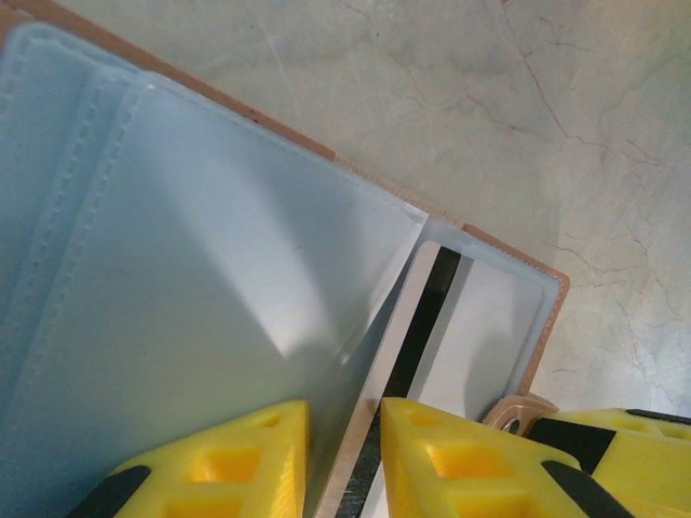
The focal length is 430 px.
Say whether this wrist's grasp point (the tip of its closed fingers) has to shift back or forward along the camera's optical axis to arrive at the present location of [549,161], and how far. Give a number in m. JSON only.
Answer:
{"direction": "forward", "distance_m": 0.028}

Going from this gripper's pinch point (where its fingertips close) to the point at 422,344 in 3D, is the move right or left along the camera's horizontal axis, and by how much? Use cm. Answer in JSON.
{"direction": "right", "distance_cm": 1.7}

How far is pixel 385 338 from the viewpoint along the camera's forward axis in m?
0.09

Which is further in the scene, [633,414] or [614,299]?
[614,299]

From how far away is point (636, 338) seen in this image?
0.629 feet

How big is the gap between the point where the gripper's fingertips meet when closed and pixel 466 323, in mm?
36

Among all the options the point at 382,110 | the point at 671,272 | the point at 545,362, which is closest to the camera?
the point at 382,110

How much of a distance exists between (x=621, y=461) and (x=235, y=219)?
0.415 feet

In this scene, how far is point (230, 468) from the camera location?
0.07 meters

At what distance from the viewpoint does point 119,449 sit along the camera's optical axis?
66mm

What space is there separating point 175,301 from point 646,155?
16.7 cm

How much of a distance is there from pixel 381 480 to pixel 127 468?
0.195 ft

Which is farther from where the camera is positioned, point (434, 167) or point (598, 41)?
point (598, 41)

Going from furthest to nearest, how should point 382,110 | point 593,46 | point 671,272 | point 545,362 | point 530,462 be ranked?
point 671,272, point 545,362, point 593,46, point 382,110, point 530,462

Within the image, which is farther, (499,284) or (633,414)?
(633,414)

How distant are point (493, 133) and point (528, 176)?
0.02m

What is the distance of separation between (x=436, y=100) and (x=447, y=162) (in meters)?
0.01

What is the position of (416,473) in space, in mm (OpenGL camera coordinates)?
(11, -31, -61)

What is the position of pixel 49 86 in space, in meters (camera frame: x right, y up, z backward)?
(-0.034, 0.021, -0.050)

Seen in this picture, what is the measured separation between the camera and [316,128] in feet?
0.26

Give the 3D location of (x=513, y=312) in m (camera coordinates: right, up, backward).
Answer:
(0.046, -0.014, -0.111)

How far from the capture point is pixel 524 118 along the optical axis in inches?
4.33

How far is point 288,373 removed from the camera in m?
0.08

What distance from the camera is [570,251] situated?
0.14 metres

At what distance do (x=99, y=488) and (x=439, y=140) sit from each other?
9.0 centimetres

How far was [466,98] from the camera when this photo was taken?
98 mm

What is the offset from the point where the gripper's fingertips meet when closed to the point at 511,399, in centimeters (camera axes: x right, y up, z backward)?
(4.8, -0.5, -2.8)
